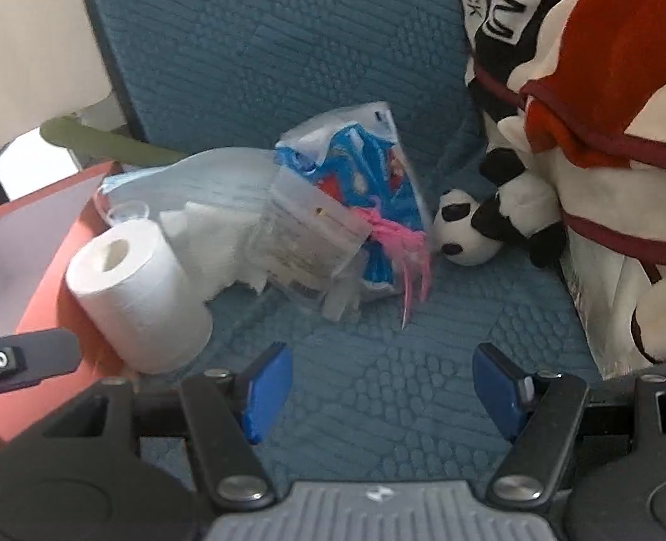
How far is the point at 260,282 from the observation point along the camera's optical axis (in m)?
0.427

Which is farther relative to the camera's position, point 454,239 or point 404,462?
point 454,239

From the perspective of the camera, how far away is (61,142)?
0.483 metres

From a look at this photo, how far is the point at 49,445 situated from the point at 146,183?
1.228 ft

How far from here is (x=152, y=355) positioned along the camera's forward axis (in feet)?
1.249

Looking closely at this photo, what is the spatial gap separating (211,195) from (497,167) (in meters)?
0.256

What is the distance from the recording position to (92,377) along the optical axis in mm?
368

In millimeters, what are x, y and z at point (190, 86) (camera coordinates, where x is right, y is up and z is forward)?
(-152, 188, 450)

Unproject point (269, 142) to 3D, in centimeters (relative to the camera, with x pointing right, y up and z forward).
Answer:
(-7.0, 13.7, 49.4)

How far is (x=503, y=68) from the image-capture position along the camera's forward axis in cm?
33.5

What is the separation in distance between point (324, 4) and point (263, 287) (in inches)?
10.90

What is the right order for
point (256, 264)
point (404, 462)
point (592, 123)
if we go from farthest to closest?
point (256, 264) → point (404, 462) → point (592, 123)

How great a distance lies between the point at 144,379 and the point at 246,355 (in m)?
0.104

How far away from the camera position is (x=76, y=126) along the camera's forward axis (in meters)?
0.481

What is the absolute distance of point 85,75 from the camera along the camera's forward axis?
45.7 centimetres

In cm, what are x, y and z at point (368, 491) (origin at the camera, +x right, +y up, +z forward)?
(0.4, -3.0, 5.8)

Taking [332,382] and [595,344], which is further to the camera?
[332,382]

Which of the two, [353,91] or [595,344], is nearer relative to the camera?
[595,344]

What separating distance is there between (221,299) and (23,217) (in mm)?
328

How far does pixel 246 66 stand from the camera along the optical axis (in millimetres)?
442

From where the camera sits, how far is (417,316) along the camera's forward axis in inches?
14.52

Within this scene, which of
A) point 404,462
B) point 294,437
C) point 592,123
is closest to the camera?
point 592,123
